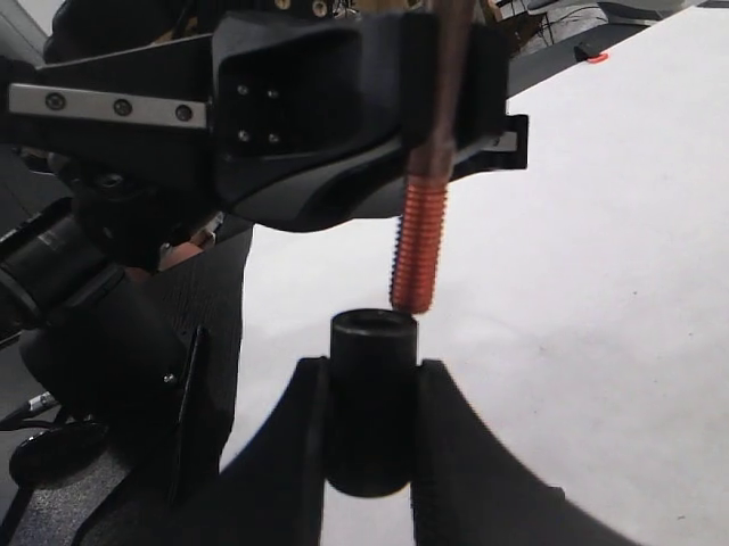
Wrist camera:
How far are the sleeve seen at (x=373, y=341) and the spot at pixel (x=287, y=339) from each other, in centimeters?
Estimated: 34.5 cm.

Give me the difference in range between the spot at pixel (x=548, y=257) and the sleeve seen at (x=373, y=341), the first being farther. Use centimeters.
The spot at pixel (x=548, y=257) is 28.0 cm farther back.

Of the spot at pixel (x=399, y=109) and the spot at pixel (x=267, y=306), which has the smaller depth?
The spot at pixel (x=399, y=109).

